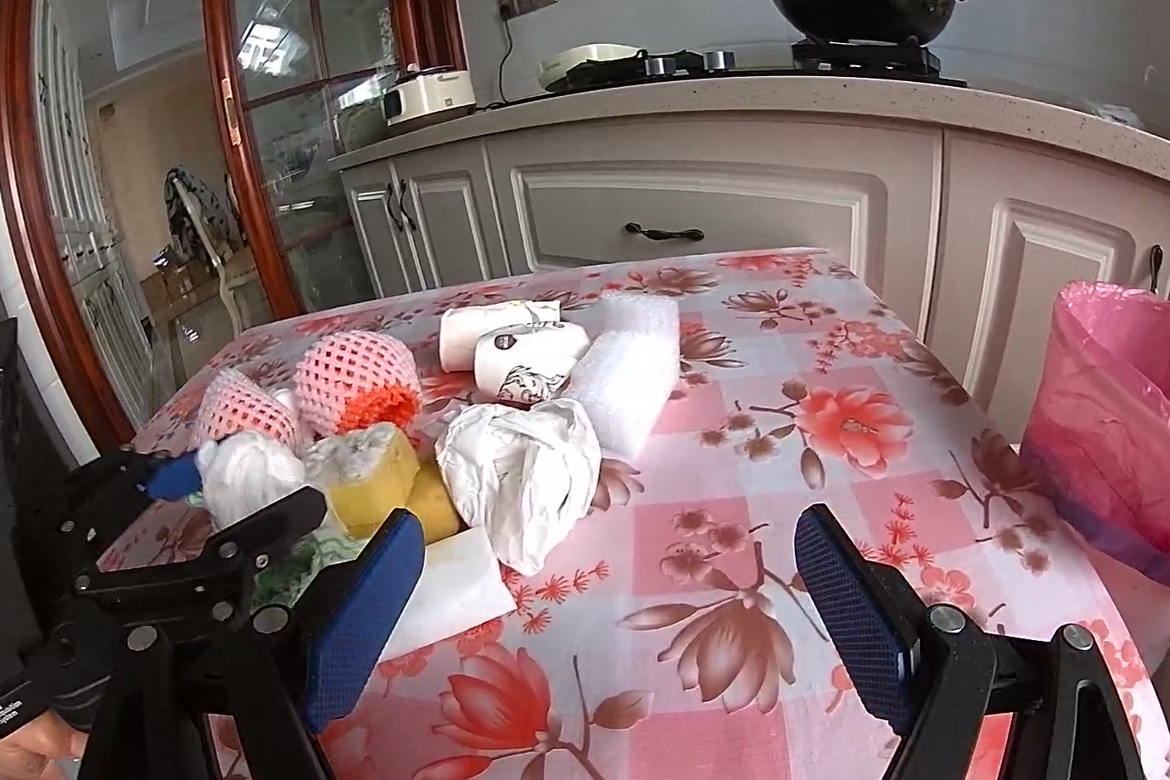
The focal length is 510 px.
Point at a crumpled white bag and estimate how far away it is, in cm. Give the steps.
Location: (524, 470)
Endpoints: (457, 415), (582, 517)
Size in pixels = √((582 − 457)² + (517 − 415)²) = 161 px
True size ≈ 7.4 cm
Depth = focal length × true size ÷ size in pixels = 510 × 7.4 ÷ 161 = 23.4 cm
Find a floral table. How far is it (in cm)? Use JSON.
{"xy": [690, 661], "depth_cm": 17.7}
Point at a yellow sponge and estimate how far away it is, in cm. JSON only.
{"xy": [377, 479], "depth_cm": 20.9}
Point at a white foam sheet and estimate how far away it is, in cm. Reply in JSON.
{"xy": [632, 363], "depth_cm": 30.6}
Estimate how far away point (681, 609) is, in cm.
20.0
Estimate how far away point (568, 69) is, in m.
0.931
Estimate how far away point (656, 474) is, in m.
0.273
